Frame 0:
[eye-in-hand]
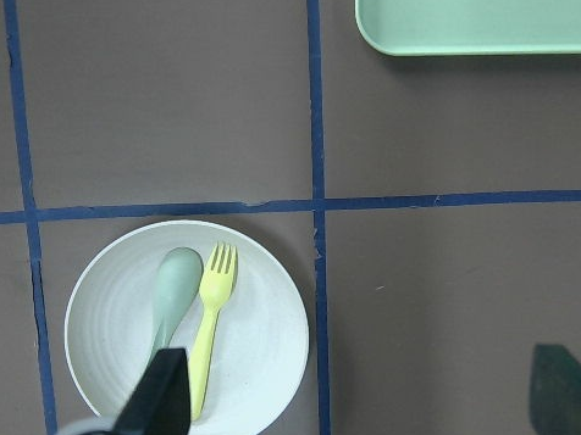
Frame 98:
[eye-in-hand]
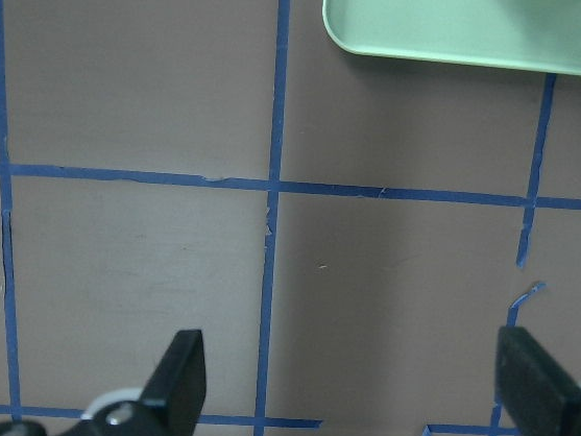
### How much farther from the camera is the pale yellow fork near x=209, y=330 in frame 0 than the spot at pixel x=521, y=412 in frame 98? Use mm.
350 mm

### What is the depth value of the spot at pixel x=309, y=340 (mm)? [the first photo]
About 490 mm

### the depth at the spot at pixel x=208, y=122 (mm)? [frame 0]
About 467 mm

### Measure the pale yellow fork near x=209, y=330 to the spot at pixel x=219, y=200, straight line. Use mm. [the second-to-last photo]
About 108 mm

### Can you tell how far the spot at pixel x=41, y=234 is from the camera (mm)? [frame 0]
About 483 mm

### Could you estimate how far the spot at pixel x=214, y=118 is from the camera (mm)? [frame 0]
About 466 mm

